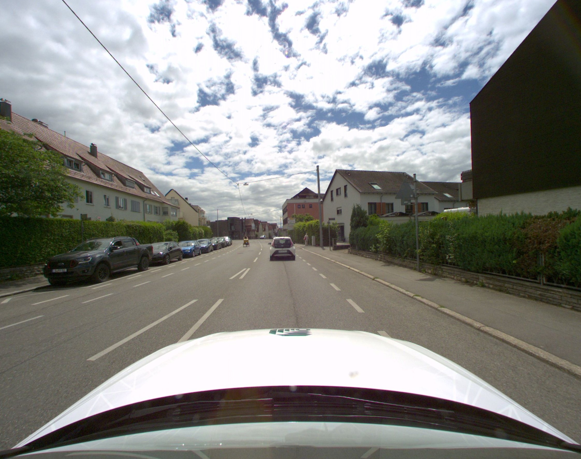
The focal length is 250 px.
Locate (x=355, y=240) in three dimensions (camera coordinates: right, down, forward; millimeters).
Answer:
(4342, 697, 16906)

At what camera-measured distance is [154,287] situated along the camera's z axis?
7861mm

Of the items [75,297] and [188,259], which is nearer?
[75,297]

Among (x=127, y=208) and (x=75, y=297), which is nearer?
(x=75, y=297)

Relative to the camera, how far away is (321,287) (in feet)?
23.8

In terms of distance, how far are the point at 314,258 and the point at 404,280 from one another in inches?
363

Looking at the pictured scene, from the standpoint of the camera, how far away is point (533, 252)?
519 centimetres

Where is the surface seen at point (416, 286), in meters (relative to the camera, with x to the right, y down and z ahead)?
(3.37, 1.51, 6.77)

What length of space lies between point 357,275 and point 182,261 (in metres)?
13.7

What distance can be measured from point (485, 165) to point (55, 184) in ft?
62.0

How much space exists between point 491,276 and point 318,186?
23.3 m

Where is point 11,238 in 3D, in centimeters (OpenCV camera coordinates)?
(-1160, 39, 1025)

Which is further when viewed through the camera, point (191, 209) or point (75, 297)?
point (191, 209)

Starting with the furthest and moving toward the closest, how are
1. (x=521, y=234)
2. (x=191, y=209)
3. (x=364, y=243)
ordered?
(x=191, y=209)
(x=364, y=243)
(x=521, y=234)

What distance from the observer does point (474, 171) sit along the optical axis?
440 inches

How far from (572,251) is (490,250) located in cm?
179

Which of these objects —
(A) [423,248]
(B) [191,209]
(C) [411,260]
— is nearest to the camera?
(A) [423,248]

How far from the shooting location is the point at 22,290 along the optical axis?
851 centimetres

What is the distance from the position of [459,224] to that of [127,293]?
10.1m

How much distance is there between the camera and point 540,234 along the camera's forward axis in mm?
5081

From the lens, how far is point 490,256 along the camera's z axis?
20.4ft

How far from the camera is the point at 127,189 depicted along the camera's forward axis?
33.9 m

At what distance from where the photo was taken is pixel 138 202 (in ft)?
120
